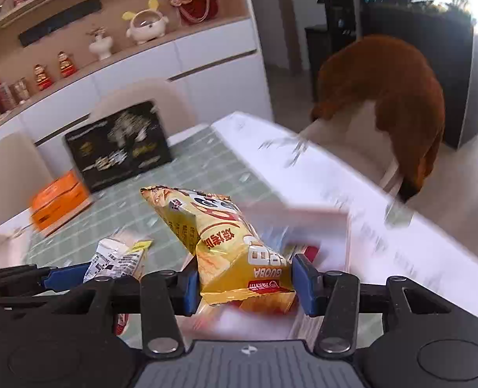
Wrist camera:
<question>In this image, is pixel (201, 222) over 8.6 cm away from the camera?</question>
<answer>Yes.</answer>
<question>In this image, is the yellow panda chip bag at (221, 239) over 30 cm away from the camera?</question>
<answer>No.</answer>
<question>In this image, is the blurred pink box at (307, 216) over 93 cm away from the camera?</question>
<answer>No.</answer>
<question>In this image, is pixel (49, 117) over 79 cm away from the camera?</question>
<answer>Yes.</answer>
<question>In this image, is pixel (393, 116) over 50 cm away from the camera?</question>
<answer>Yes.</answer>
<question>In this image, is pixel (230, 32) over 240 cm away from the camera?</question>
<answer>No.</answer>
